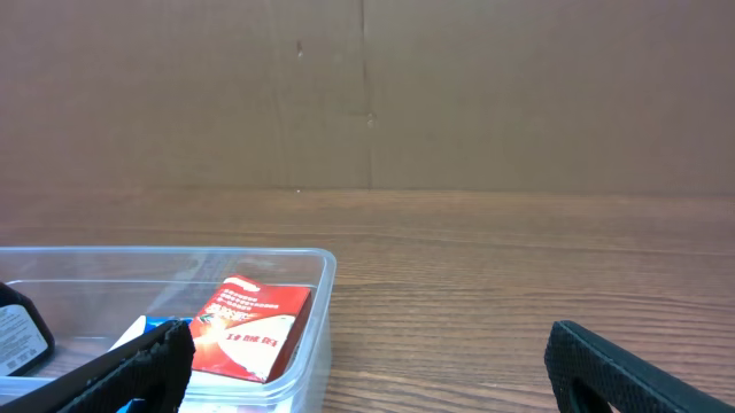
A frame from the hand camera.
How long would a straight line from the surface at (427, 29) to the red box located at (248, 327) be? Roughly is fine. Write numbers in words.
Forty-six centimetres.

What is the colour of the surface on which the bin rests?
Brown

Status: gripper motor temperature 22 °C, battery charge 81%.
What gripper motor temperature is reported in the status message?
The reported gripper motor temperature is 22 °C.

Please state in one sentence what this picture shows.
The picture shows a clear plastic bin holding a few items on a wood-grain surface, with two dark gripper fingers in the foreground.

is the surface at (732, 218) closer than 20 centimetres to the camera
No.

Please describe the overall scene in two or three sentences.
A transparent bin stands on the left side of a brown wood-grain surface and contains a red and white package, a black object with a white label, and something blue and white. The right side of the surface is empty apart from a dark gripper finger in the foreground, and a second finger extends in front of the bin. A plain brown panel forms the background.

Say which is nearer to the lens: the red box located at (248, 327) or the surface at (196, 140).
The red box located at (248, 327).

